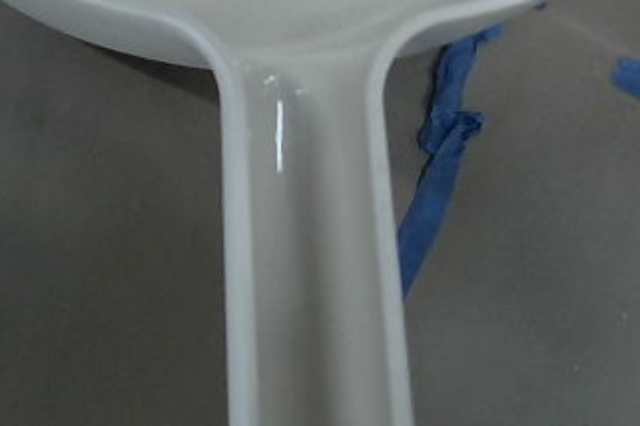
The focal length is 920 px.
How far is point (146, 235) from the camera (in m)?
0.246
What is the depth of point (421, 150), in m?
0.253
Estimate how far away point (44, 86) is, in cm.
24.6
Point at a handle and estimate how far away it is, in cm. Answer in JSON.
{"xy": [318, 367], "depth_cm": 15.4}
